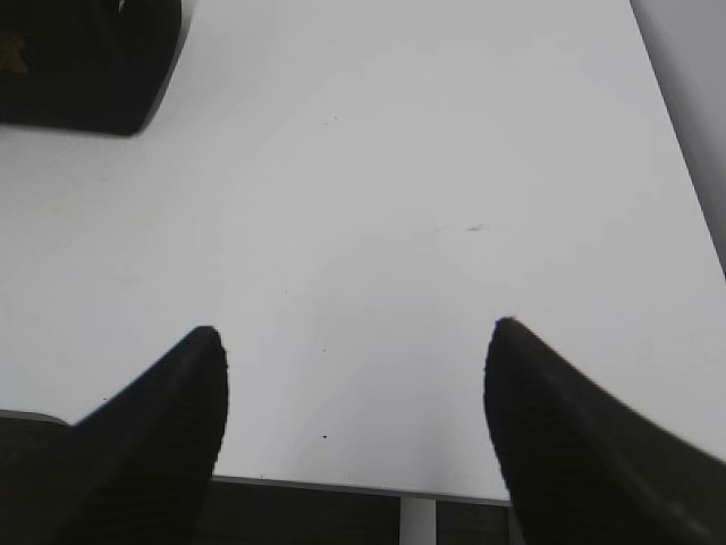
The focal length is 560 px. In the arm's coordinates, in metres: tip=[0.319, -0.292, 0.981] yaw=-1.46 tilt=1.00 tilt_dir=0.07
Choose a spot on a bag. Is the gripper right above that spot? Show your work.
Bag: at (85, 64)
Spot straight below the gripper: (329, 519)
Gap right in the picture ≈ -0.182 m
Gap up in the picture ≈ 0.294 m
Picture right, in the arm's axes = (cos(yaw), sin(yaw)) = (cos(-1.46), sin(-1.46)) = (0.111, -0.994)
Picture up, in the arm's axes = (-sin(yaw), cos(yaw)) = (0.994, 0.111)
Move = gap right * picture right + gap up * picture up = -0.182 * (0.111, -0.994) + 0.294 * (0.994, 0.111) = (0.272, 0.214) m
Goal = tip + move = (0.319, -0.292) + (0.272, 0.214) = (0.591, -0.078) m
Length of the move = sqrt(0.272^2 + 0.214^2) = 0.346 m
Lined up (within 0.02 m)? 0.346 >= 0.02, so no
